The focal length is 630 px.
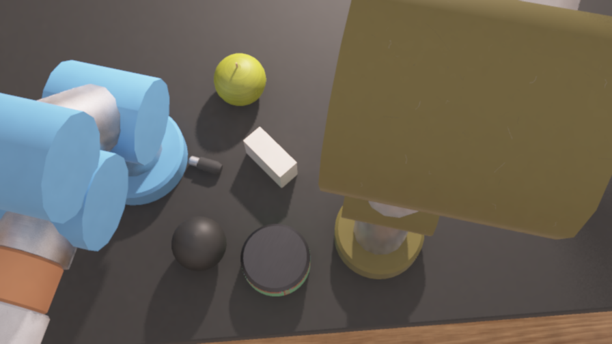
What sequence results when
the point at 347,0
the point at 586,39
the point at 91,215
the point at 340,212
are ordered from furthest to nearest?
the point at 347,0 > the point at 340,212 > the point at 91,215 > the point at 586,39

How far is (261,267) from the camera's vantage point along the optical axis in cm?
75.6

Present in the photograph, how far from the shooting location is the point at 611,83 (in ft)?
0.636

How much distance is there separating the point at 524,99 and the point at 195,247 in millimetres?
587

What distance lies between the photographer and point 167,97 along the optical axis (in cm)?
74.3

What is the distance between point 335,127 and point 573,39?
0.080m

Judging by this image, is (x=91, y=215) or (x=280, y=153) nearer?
(x=91, y=215)

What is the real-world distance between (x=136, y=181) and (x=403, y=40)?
649 mm

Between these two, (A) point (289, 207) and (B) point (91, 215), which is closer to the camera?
(B) point (91, 215)

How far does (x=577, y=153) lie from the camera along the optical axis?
19.5cm

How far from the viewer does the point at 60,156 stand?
20.50 inches

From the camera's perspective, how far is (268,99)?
88.0cm

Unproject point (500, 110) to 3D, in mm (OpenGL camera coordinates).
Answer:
(61, 19, -196)

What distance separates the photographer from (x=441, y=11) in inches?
8.07

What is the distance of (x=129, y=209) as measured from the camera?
0.823m

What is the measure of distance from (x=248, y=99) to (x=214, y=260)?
0.223 metres

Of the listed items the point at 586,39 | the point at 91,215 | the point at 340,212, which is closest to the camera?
the point at 586,39

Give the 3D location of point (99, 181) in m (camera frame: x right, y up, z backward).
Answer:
(-0.198, -0.009, -0.602)

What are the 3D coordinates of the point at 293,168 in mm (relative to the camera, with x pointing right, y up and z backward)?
(-16, 5, -806)

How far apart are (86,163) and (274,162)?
0.279 meters

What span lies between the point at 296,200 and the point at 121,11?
0.398 meters

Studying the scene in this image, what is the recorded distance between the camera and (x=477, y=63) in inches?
7.76
